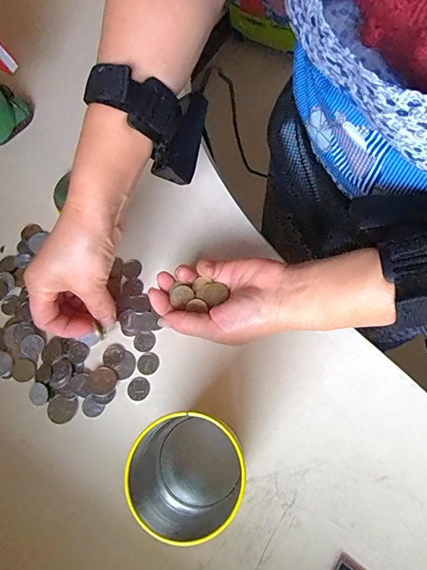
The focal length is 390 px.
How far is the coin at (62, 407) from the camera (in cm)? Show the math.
Edge pixels: (46, 409), (77, 409)
Physical size: about 2.6 cm
Size in the image = 77 - 46 = 31 px
Distance from the camera = focal length * physical size / size in the image = 390 * 2.6 / 31 = 32.7 cm
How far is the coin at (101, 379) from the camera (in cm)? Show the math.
Edge pixels: (88, 381), (117, 381)
Physical size: about 2.5 cm
Size in the image = 117 - 88 = 29 px
Distance from the camera = focal length * physical size / size in the image = 390 * 2.5 / 29 = 33.6 cm
